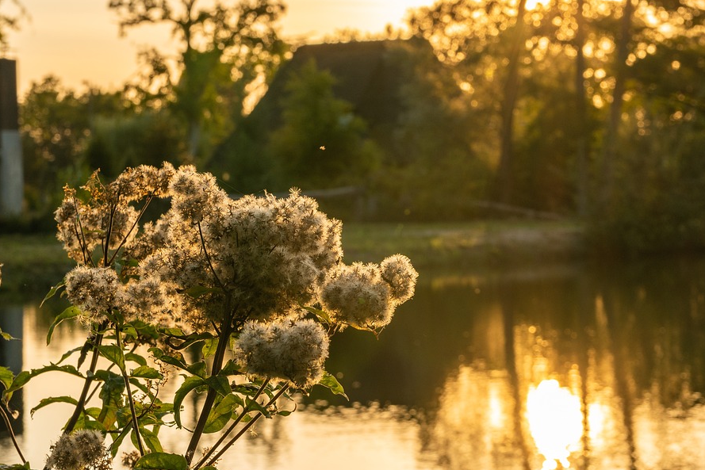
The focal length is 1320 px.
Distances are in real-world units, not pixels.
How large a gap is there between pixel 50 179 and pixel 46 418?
176 feet

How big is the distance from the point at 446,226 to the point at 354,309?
40.5 m

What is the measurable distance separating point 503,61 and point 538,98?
2023 mm

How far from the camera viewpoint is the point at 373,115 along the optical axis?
62.3m

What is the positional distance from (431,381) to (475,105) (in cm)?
3416

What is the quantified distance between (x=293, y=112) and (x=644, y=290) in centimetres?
2220

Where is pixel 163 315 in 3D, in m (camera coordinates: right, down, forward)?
(-0.49, 0.21, 3.45)

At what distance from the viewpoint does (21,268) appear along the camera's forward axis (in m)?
30.0

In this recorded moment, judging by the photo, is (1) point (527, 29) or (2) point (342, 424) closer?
(2) point (342, 424)

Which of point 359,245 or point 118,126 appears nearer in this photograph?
point 359,245

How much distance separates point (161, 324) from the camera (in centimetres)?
351

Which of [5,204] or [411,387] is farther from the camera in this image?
[5,204]

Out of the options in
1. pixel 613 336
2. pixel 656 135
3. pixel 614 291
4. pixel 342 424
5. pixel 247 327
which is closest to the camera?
pixel 247 327

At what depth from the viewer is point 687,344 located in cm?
2233

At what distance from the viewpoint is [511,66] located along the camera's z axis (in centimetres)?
4867

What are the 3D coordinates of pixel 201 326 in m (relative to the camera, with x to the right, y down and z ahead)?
(-0.39, 0.24, 3.43)

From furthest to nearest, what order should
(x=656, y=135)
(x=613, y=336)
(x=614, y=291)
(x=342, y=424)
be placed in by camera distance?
1. (x=656, y=135)
2. (x=614, y=291)
3. (x=613, y=336)
4. (x=342, y=424)

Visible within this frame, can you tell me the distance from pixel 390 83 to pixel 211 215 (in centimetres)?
6027

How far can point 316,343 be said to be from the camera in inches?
124

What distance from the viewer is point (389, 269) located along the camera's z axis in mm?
3572

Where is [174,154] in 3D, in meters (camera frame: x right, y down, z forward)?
(-5.94, -2.69, 44.06)

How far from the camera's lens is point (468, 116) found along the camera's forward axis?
2030 inches

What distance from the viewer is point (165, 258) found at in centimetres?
342
